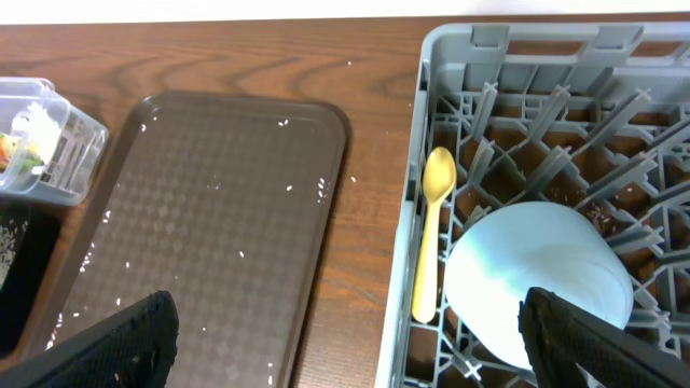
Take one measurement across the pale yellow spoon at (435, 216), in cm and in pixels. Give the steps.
Physical size ≈ 15.8 cm
Edge pixels: (426, 322), (442, 148)
Apparent size = sqrt((442 - 426)^2 + (322 - 148)^2) = 175 px
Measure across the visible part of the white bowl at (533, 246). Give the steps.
Physical size ≈ 10.3 cm
Edge pixels: (458, 314), (608, 247)
Apparent size = sqrt((608 - 458)^2 + (314 - 247)^2) = 164 px
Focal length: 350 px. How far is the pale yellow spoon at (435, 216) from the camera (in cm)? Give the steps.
Depth = focal length * physical size / apparent size = 350 * 15.8 / 175 = 31.6 cm
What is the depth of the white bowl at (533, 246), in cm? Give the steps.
Depth = focal length * physical size / apparent size = 350 * 10.3 / 164 = 22.0 cm
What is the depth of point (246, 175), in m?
0.405
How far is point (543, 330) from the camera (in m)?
0.085
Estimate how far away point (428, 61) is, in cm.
29.4
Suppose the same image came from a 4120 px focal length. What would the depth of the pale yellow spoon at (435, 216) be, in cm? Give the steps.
Depth = focal length * physical size / apparent size = 4120 * 15.8 / 175 = 372.0 cm
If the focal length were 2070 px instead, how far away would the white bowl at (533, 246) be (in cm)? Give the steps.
Depth = focal length * physical size / apparent size = 2070 * 10.3 / 164 = 130.0 cm
